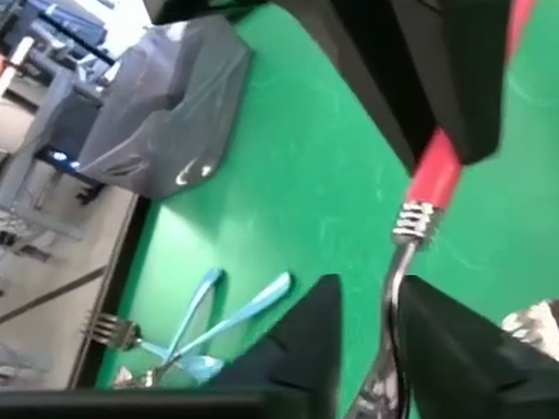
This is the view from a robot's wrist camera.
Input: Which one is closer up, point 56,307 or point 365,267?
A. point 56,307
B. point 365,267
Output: B.
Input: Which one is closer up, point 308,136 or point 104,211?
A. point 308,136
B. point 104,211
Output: A.
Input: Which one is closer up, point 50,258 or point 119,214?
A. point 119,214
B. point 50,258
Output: A.
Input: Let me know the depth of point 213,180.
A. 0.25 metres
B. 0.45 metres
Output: B.
